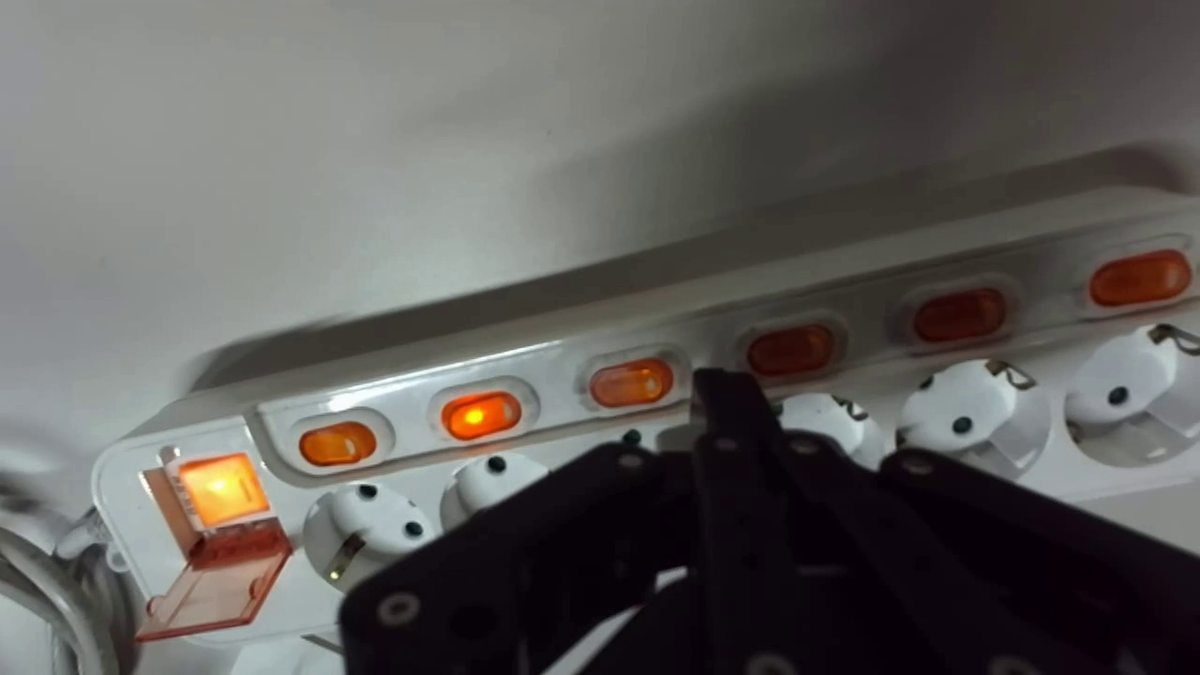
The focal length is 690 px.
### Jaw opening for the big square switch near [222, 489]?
~25 mm.

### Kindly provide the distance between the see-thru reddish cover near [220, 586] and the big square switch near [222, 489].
~27 mm.

